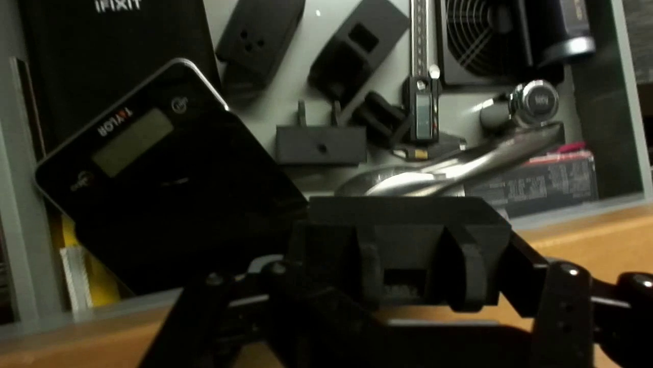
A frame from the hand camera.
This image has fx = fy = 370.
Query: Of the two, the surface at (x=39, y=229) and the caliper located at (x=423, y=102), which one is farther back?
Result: the caliper located at (x=423, y=102)
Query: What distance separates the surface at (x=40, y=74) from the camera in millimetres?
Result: about 286 mm
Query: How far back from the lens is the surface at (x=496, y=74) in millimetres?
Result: about 359 mm
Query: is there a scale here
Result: yes
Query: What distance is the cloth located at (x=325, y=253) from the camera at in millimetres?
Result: This photo doesn't show any cloth.
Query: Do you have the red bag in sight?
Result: no
